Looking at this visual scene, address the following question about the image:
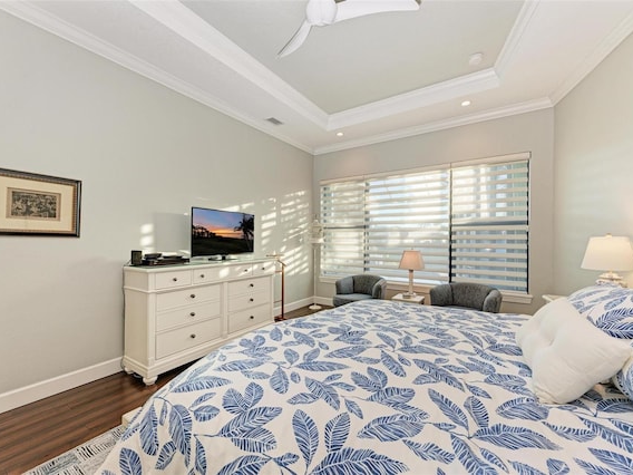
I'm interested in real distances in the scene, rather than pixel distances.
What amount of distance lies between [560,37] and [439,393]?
3.09 m

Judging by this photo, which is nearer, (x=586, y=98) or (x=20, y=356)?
(x=20, y=356)

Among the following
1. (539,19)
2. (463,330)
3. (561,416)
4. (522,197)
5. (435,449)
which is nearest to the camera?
(435,449)

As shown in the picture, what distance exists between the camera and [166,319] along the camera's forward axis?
2495 mm

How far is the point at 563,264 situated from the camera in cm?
330

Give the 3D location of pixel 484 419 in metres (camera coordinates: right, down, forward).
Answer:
(0.53, 0.57, 0.92)

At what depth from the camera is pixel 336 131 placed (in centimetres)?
448

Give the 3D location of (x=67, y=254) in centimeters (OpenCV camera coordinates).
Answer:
(-205, 14, 230)

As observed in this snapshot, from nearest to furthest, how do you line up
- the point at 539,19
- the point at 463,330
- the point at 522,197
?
the point at 463,330, the point at 539,19, the point at 522,197

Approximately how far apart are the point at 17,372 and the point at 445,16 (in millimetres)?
4354

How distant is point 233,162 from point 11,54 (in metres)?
2.13

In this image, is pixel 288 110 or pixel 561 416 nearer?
pixel 561 416

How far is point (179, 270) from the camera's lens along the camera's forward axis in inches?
101

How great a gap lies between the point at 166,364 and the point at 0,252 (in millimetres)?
1457

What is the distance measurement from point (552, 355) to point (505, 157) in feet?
11.2

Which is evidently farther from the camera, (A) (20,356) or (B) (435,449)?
(A) (20,356)

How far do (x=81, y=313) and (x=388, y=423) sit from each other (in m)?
2.68

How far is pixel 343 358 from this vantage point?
1.31 metres

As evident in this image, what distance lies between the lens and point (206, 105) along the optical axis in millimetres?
3423

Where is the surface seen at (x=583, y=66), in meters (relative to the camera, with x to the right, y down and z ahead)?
(2.53, -1.63, 2.81)

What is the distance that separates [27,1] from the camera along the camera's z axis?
2017mm

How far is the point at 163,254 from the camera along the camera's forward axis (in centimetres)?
298

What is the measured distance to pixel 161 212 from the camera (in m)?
2.96
